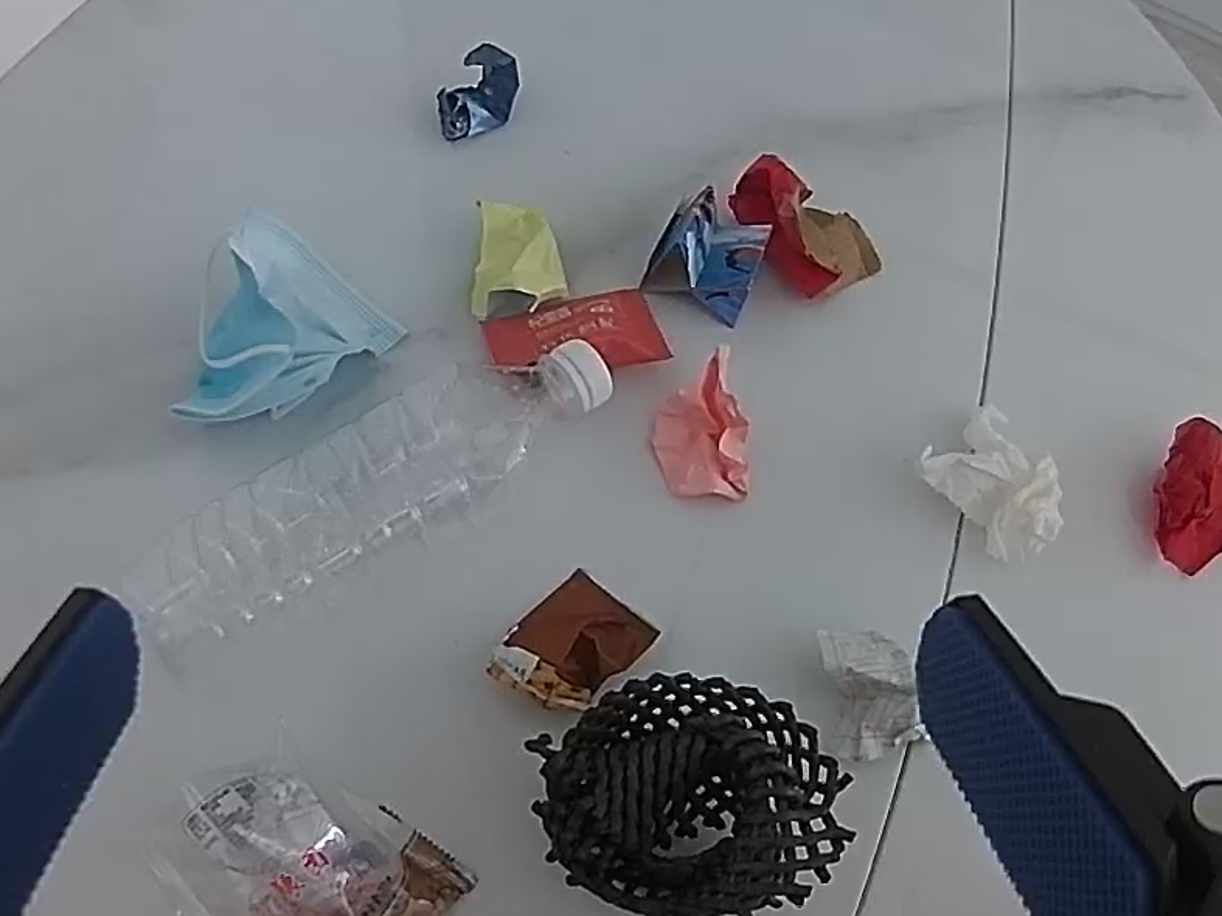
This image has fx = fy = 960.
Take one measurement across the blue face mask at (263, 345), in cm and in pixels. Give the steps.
Physical size ≈ 10.4 cm
Edges: (198, 423), (331, 267)
Size in pixels = √((331 − 198)² + (423 − 267)²) = 205 px
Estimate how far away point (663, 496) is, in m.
0.433
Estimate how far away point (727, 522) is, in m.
0.425
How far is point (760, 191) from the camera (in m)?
0.495
